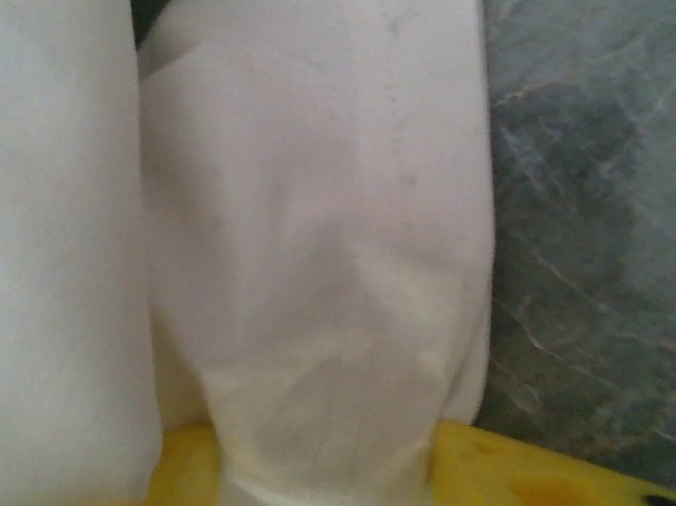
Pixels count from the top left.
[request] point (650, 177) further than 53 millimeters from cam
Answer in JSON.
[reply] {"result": true}
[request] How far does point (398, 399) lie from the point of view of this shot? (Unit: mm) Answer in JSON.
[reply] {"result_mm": 84}
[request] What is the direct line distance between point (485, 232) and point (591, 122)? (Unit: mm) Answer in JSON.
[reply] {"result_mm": 23}
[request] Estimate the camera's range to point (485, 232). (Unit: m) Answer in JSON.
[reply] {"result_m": 0.082}
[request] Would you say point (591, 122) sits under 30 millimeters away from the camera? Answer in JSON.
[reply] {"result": false}
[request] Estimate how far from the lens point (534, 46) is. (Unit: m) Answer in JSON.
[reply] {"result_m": 0.078}
